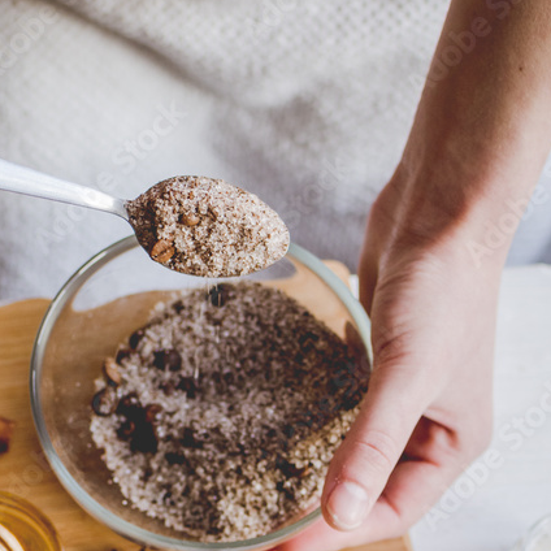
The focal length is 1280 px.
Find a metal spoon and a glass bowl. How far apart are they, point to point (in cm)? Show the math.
Metal spoon: at (155, 217), depth ≈ 53.4 cm
Glass bowl: at (99, 337), depth ≈ 62.3 cm
Difference across the image ≈ 5.1 cm
Depth difference = 62.3 − 53.4 = 8.9 cm
Distance = √(difference across the image² + depth difference²) = √(5.1² + 8.9²) = 10.3 cm
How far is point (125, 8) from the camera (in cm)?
64.3
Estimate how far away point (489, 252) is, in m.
0.570
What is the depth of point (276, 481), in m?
0.572
